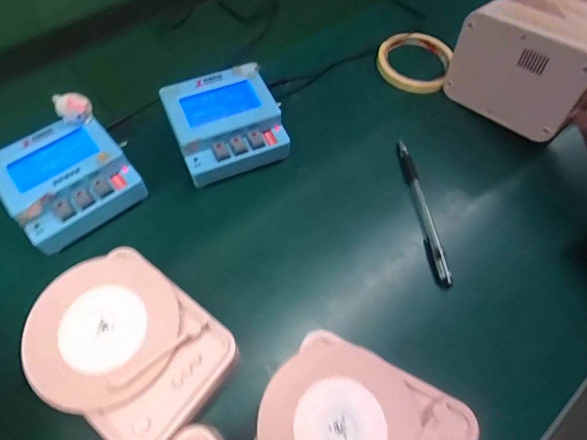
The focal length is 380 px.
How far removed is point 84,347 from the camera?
0.250m

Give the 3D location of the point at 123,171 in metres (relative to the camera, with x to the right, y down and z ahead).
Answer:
(-0.156, -0.044, 0.338)

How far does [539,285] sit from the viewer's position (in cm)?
38.7

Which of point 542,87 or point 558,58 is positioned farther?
point 542,87

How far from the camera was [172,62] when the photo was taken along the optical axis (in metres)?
0.533

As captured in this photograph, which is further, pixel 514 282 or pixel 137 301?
pixel 514 282

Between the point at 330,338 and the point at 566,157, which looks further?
the point at 566,157

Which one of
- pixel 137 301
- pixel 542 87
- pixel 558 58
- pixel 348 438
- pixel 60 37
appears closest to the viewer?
pixel 348 438

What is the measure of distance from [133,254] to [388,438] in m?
0.219

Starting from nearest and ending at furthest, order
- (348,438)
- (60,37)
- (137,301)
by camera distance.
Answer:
(348,438) < (137,301) < (60,37)

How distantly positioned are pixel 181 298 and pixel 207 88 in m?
0.215

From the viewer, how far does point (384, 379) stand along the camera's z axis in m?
0.256

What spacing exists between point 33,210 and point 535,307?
466 mm

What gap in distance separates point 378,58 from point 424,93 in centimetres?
7.2

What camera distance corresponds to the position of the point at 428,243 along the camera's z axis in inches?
14.10

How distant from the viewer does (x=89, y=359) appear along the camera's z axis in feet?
0.811

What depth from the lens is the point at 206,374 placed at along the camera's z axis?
0.832 feet

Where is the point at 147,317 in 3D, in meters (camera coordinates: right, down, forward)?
(-0.103, 0.069, 0.261)

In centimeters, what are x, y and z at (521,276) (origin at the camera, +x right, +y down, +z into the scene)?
(23.1, 5.8, 39.6)

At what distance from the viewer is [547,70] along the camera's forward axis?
14.51 inches

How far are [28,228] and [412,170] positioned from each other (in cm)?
36.0

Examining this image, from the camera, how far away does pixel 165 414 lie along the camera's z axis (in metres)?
0.240

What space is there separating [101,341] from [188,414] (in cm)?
7.8
